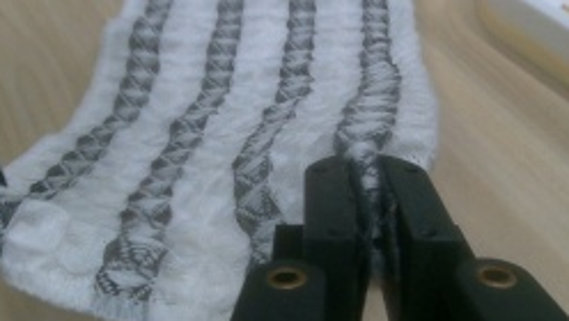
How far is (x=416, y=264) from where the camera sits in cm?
7.4

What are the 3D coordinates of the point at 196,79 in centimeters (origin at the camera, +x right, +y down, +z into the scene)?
(-3.6, -3.3, 20.8)

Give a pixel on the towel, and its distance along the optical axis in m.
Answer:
(253, 35), 0.220 m

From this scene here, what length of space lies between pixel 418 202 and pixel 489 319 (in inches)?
1.11

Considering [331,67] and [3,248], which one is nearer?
[3,248]

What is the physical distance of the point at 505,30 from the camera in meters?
0.217

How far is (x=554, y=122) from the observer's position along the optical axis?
0.640ft

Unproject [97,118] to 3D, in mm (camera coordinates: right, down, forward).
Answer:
(-73, -17, 200)

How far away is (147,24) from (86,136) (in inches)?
2.39

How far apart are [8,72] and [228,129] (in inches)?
4.27

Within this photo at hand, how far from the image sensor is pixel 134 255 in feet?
0.327

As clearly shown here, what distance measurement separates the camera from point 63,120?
8.16 inches

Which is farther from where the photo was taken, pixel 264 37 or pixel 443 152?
pixel 264 37

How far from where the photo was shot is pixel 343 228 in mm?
80

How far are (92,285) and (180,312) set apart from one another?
0.057 ft

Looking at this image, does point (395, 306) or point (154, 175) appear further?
point (154, 175)

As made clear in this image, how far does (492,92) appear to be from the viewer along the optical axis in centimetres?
20.5

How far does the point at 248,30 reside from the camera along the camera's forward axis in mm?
222
